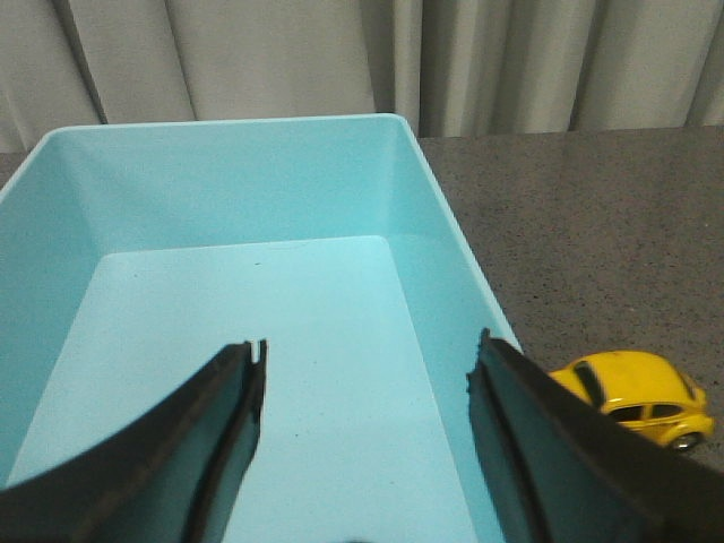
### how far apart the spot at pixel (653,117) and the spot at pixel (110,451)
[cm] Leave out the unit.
68.7

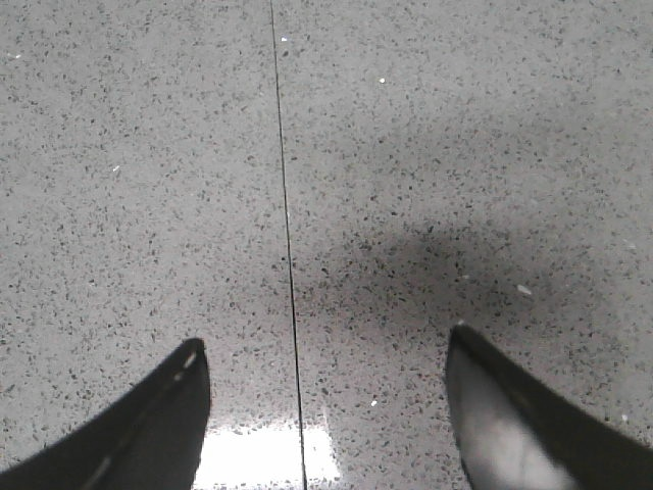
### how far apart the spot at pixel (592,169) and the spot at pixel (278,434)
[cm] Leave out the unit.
22.2

